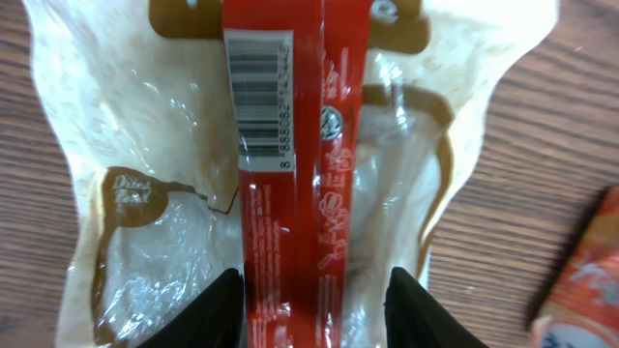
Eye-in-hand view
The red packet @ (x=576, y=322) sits 4.1 inches from the gripper's fingertips.
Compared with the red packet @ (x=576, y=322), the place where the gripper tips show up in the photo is higher.
